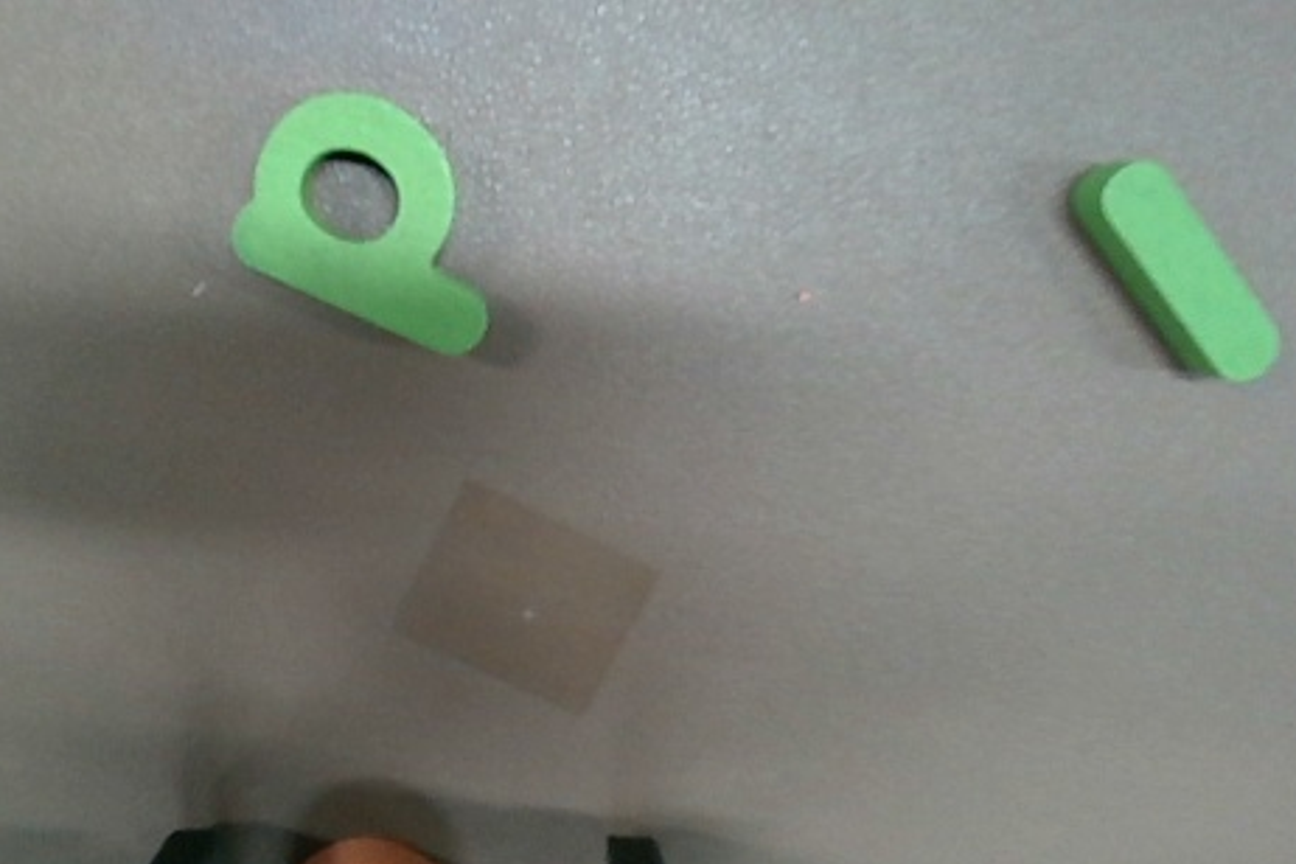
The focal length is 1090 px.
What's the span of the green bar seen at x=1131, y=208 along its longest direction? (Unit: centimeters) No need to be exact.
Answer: 3 centimeters
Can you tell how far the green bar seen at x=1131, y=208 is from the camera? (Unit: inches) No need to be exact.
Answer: 5 inches
